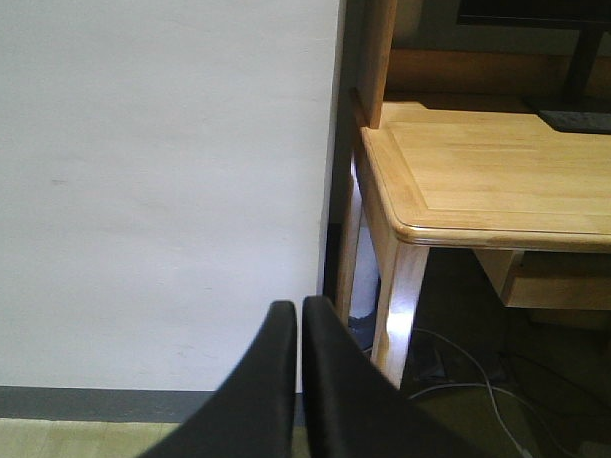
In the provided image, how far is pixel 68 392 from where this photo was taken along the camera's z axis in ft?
3.54

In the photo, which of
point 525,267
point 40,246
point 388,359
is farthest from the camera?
point 40,246

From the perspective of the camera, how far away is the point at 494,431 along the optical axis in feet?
3.91

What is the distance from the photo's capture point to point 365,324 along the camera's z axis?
4.399ft

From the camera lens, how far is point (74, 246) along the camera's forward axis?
888mm

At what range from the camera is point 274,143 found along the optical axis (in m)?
0.79

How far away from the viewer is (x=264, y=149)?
0.79 m

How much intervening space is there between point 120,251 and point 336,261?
0.52m

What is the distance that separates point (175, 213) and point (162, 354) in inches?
13.56

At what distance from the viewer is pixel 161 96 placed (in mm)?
744

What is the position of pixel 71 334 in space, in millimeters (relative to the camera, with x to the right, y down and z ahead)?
(-468, 211, 1002)

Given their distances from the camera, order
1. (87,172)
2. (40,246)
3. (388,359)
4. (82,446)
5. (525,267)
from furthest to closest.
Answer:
1. (82,446)
2. (40,246)
3. (87,172)
4. (388,359)
5. (525,267)

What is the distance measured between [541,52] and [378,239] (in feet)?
1.96

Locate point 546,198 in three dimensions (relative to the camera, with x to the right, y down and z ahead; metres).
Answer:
(0.293, -0.037, 0.611)

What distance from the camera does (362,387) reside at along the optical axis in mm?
80

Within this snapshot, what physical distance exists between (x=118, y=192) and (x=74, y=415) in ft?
1.90

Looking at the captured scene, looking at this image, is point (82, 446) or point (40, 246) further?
point (82, 446)

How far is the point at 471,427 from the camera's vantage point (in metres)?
1.20

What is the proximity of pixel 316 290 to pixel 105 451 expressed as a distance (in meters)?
0.57

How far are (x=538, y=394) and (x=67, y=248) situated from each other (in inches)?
45.42

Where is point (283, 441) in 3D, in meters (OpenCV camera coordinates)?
(-0.003, 0.027, 0.065)

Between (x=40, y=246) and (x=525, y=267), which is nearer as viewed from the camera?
(x=525, y=267)

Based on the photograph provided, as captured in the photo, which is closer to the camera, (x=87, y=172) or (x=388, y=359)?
(x=388, y=359)
